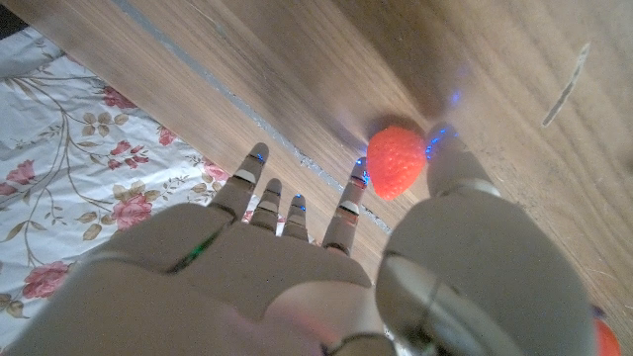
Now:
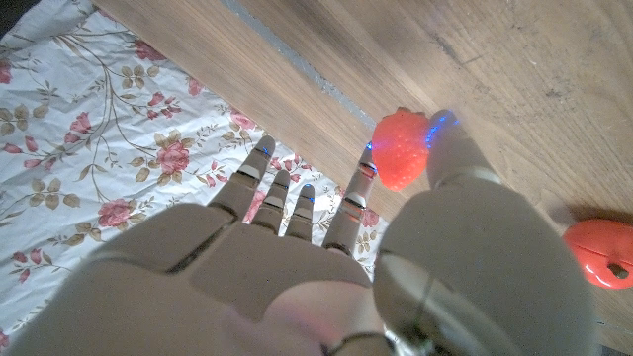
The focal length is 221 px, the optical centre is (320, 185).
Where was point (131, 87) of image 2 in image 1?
[92, 134]
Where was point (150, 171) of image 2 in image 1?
[102, 228]
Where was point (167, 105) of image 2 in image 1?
[133, 154]
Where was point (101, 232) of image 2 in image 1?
[23, 306]
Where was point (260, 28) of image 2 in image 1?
[240, 103]
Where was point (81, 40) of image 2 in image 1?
[40, 83]
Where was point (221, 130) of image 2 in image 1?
[191, 181]
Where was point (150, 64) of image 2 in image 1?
[119, 112]
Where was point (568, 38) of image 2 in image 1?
[530, 168]
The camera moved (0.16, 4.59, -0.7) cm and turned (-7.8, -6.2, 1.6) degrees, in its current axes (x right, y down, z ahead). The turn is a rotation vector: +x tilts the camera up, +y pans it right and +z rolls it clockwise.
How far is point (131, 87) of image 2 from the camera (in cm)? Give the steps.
Match in image 1: (92, 134)
Lens distortion: small, but non-square pixels can throw off triangulation
Depth by eye ≈ 41.3 cm
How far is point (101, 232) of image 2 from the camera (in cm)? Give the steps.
Match in image 1: (23, 306)
Lens distortion: small, but non-square pixels can throw off triangulation
Depth by eye ≈ 37.9 cm
